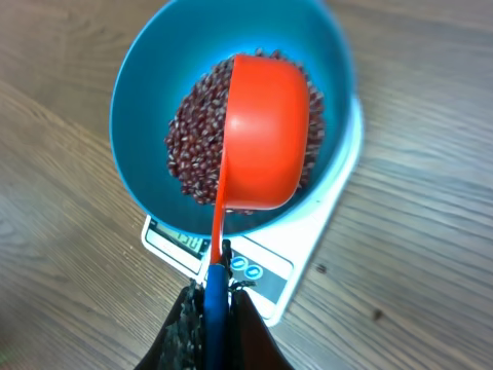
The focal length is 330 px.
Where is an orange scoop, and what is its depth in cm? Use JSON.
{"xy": [265, 130], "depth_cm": 11.3}
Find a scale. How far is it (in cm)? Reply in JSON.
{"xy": [272, 251], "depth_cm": 26.9}
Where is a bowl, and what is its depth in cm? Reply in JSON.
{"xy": [199, 31], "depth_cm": 24.9}
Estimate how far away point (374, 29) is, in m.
0.27
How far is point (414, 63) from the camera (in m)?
0.26
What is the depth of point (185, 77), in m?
0.28
